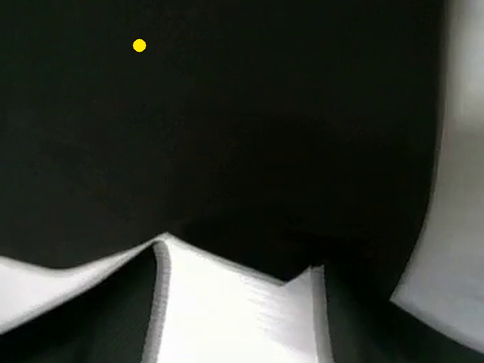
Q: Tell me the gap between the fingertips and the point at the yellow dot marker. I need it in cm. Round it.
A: Distance is 6 cm.
